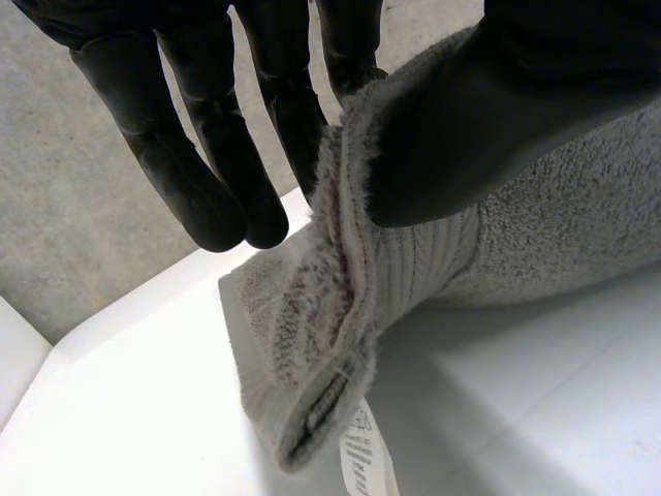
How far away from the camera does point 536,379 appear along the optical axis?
0.163 m

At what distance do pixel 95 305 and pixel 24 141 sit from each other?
0.790 feet

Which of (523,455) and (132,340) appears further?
(132,340)

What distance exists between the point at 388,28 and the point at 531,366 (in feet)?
2.055

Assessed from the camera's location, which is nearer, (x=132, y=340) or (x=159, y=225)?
(x=132, y=340)

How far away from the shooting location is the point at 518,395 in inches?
6.33

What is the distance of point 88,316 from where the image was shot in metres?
0.597

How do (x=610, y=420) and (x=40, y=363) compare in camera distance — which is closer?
(x=610, y=420)

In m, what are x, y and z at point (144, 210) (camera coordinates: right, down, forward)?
(-0.273, -0.060, 0.588)

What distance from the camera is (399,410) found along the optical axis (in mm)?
183

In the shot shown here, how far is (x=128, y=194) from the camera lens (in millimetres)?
576

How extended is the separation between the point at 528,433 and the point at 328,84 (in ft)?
1.944

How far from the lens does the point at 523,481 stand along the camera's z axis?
0.134 m

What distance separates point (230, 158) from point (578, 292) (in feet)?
0.546

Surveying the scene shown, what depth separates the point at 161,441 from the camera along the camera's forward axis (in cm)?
25.4

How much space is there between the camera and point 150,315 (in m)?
0.467

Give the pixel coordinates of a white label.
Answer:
(367, 459)

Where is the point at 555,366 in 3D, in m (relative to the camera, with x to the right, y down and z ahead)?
(0.091, 0.047, 0.164)
